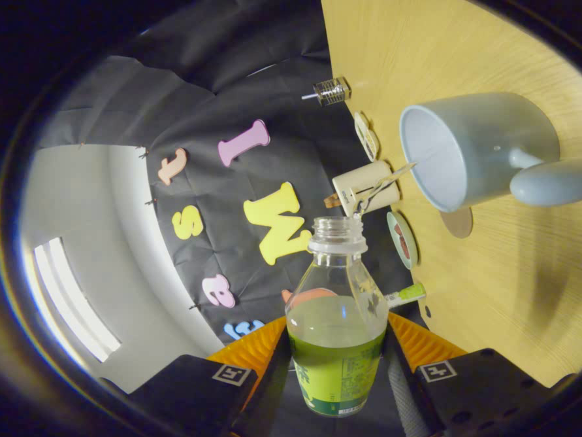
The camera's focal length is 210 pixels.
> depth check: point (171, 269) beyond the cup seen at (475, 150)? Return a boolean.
True
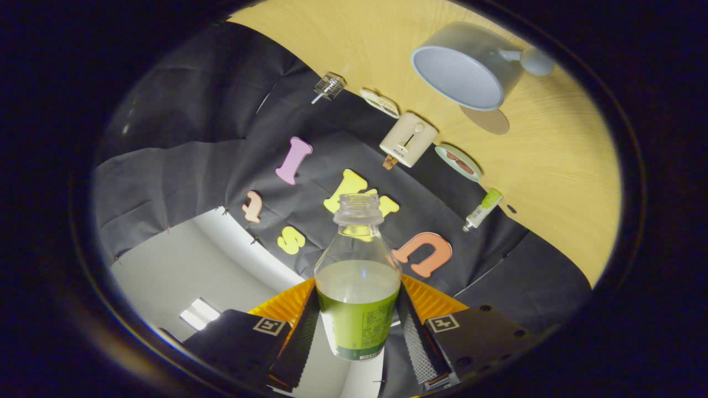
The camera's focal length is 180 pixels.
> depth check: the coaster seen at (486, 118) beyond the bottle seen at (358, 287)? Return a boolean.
True
